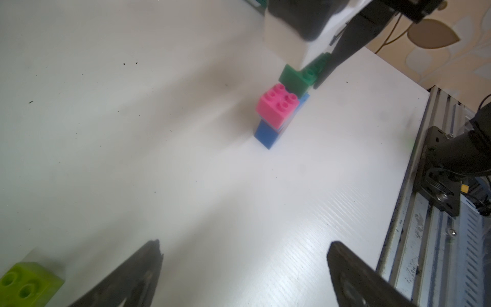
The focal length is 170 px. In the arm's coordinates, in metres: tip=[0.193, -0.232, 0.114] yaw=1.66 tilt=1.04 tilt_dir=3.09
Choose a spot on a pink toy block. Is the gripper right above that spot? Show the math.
Pink toy block: pixel (278, 102)
Spot straight below the gripper: (223, 257)
Offset right in the picture: about 0.036 m
Offset up in the picture: about 0.120 m
Picture right, in the arm's axes = (cos(yaw), sin(yaw)) = (cos(1.66), sin(1.66)) = (-0.089, 0.996)
Picture up, in the arm's axes = (-sin(yaw), cos(yaw)) = (-0.996, -0.089)
Move = offset right * picture right + offset up * picture up = 0.036 * (-0.089, 0.996) + 0.120 * (-0.996, -0.089) = (-0.123, 0.025) m
Target = tip + move = (0.193, -0.232) + (-0.123, 0.025) = (0.070, -0.207) m
Distance to move = sqrt((-0.123)^2 + 0.025^2) = 0.126 m
Lined up (within 0.02 m)? 0.126 >= 0.02, so no
